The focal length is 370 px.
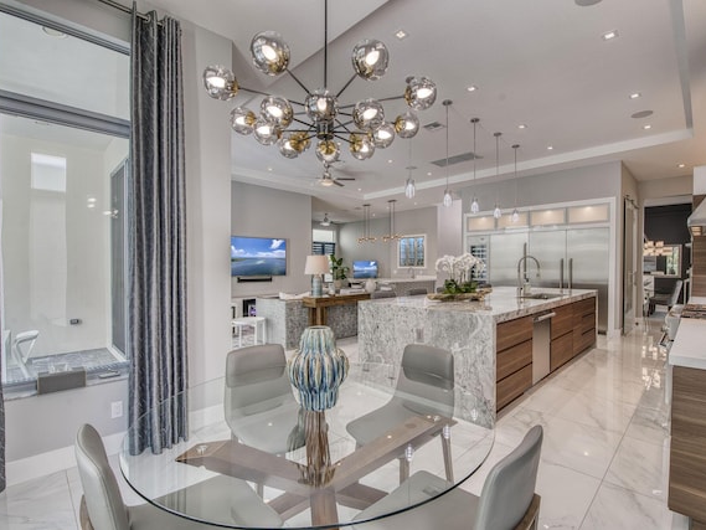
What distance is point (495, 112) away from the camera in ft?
15.5

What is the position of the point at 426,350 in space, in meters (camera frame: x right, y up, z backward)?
(0.47, -0.55, -2.35)

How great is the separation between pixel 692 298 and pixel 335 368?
5700 mm

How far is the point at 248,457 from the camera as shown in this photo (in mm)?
1514

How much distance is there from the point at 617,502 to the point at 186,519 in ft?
7.28

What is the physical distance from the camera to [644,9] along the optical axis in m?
2.77

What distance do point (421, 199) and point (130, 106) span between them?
8.43 m

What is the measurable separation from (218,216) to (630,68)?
421cm

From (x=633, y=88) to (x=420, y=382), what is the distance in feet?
13.7

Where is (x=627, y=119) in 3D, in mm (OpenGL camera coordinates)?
(3681, 1946, -4853)

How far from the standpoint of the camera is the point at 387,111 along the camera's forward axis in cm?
480

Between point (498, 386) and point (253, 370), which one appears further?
point (498, 386)

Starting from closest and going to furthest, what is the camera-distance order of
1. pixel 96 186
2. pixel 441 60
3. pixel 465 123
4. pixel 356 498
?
pixel 356 498, pixel 96 186, pixel 441 60, pixel 465 123

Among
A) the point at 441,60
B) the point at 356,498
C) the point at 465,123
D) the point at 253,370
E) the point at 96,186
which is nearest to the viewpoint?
the point at 356,498

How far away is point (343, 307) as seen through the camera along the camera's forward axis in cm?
635

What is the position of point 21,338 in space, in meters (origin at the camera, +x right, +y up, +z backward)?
(-2.22, -0.49, -2.57)

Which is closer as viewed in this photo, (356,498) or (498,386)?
(356,498)

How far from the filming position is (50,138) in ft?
8.74

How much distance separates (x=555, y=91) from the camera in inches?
162

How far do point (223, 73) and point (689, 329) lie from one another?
134 inches

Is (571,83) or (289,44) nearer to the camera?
(289,44)

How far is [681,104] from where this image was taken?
4354 millimetres

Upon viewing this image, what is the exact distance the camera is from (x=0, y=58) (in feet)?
7.80
